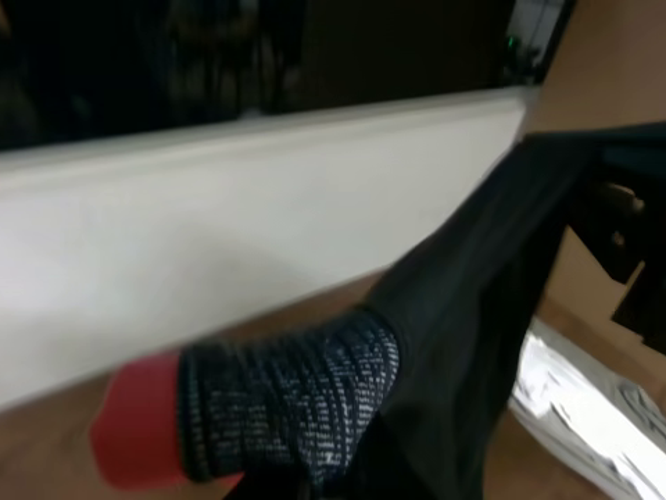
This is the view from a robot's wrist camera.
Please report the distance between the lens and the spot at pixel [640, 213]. About 186 mm
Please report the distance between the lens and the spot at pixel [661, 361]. About 912 mm
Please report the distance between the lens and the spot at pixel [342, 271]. About 966 mm
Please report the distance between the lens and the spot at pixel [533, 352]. About 856 mm
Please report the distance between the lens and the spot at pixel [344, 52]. About 758 mm
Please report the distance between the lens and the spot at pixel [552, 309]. About 1038 mm
